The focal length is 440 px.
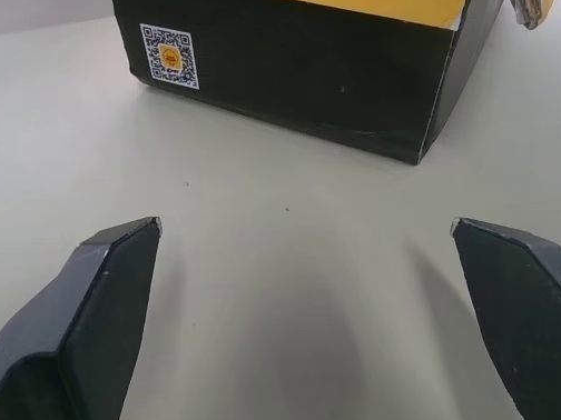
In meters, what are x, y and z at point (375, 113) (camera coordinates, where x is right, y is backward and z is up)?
(0.031, -0.144, 0.032)

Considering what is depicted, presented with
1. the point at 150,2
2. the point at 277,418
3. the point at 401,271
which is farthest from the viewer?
the point at 150,2

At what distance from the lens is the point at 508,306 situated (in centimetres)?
8.2

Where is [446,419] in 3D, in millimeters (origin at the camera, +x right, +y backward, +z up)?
(36, -95, -46)

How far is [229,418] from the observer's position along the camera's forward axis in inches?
3.74

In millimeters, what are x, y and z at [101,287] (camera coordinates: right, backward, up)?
(-28, -69, -12)

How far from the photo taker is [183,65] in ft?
0.554

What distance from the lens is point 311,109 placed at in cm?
15.5

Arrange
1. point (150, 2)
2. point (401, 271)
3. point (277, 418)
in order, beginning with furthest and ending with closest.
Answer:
point (150, 2), point (401, 271), point (277, 418)

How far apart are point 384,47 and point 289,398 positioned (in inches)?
3.98

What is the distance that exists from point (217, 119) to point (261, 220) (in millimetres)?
59

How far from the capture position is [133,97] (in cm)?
18.4

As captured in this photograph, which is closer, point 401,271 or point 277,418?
point 277,418

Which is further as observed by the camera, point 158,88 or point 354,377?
point 158,88

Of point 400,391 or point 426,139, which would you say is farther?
point 426,139

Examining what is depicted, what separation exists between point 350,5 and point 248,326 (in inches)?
3.59

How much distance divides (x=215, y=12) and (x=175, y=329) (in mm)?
105

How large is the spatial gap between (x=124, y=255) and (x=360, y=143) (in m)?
0.100

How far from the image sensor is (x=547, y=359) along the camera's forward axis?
0.071 metres

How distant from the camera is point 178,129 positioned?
0.172 metres

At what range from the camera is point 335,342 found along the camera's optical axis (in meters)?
0.107

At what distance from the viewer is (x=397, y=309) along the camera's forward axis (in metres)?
0.113

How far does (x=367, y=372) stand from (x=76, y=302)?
0.222 feet
